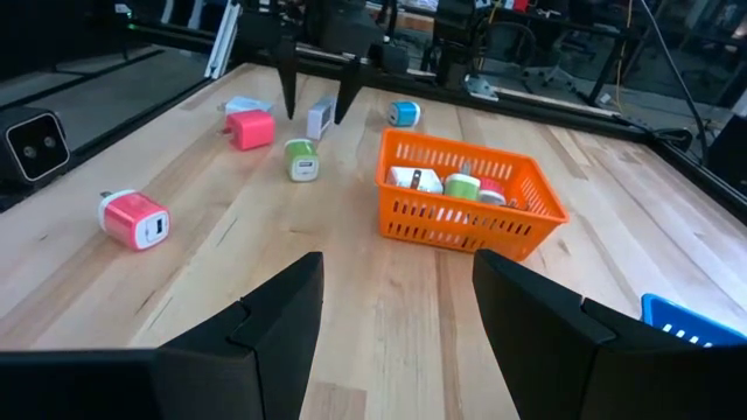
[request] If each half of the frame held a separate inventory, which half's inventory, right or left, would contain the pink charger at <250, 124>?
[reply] left
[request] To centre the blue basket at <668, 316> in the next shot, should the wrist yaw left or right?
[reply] right
